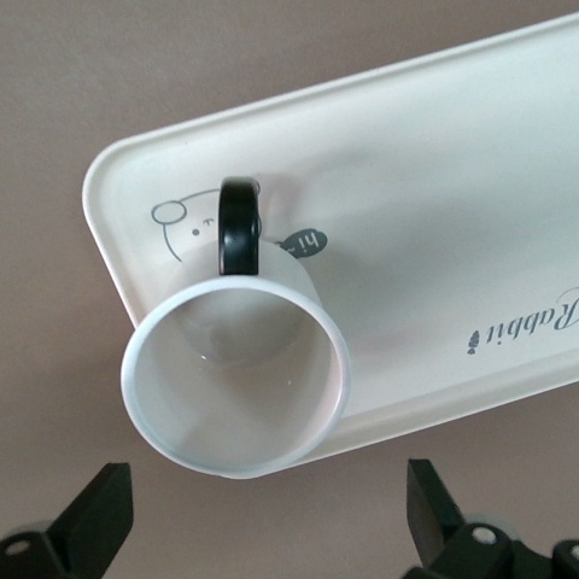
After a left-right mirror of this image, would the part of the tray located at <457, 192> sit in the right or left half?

left

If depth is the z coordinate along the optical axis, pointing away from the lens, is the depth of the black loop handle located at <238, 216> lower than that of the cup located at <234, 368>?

yes

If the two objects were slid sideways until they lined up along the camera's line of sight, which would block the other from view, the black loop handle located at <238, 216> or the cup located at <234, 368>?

the black loop handle

